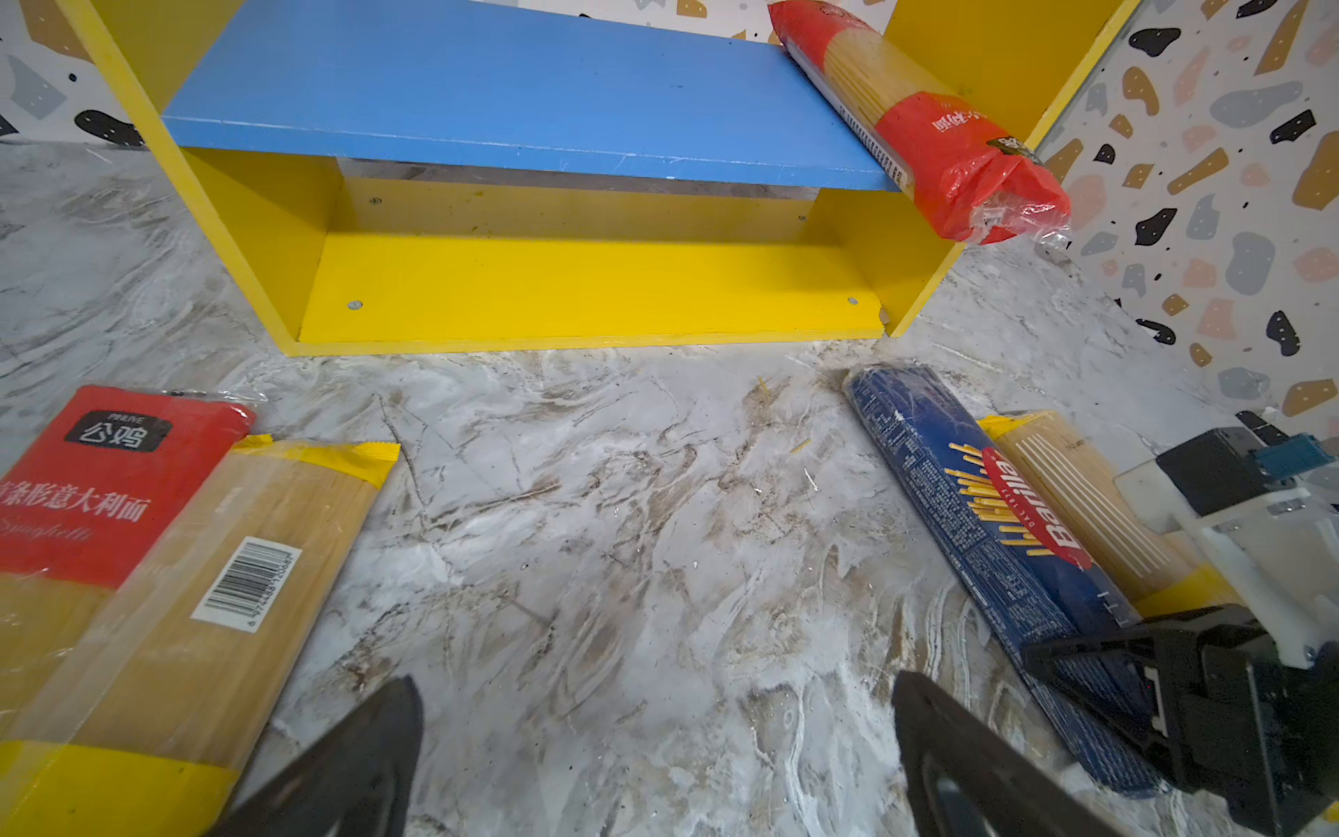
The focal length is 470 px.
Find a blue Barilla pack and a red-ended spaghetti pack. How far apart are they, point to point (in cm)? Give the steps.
Blue Barilla pack: pixel (1043, 594), depth ~ 27.6 cm
Red-ended spaghetti pack: pixel (983, 190), depth ~ 25.8 cm
Offset in the image plane ~ 21.9 cm
Depth offset = 27.6 - 25.8 = 1.8 cm
Total distance = sqrt(offset in the image plane**2 + depth offset**2) = sqrt(21.9**2 + 1.8**2) = 22.0 cm
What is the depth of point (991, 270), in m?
0.548
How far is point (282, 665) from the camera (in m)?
0.218
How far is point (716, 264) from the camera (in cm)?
44.7
